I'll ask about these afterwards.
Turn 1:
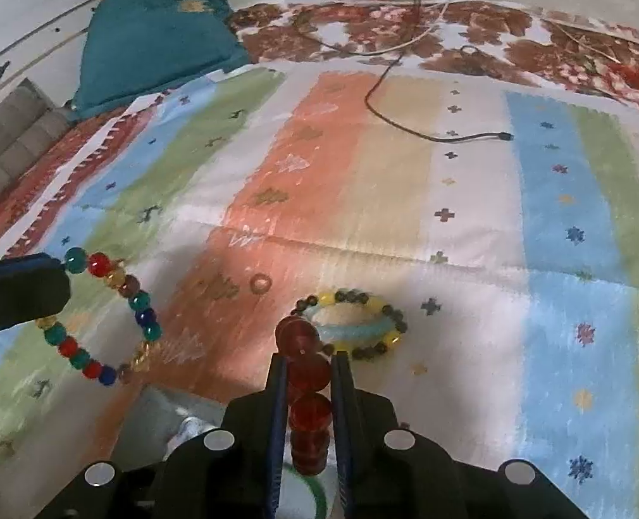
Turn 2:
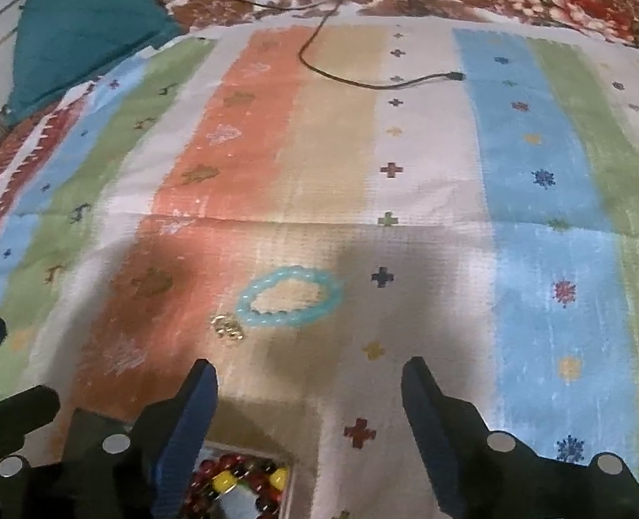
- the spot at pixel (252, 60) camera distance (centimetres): 50
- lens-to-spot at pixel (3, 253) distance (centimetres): 38
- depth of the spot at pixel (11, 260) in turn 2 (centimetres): 37
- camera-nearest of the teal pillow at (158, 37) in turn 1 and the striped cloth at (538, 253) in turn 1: striped cloth
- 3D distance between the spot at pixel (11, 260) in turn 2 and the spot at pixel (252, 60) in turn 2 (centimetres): 43
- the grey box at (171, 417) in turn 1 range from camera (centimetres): 22
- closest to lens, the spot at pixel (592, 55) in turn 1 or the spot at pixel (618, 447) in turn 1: spot at pixel (618, 447) in turn 1
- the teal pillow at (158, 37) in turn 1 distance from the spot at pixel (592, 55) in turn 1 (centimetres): 96
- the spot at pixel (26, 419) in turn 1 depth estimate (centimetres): 27
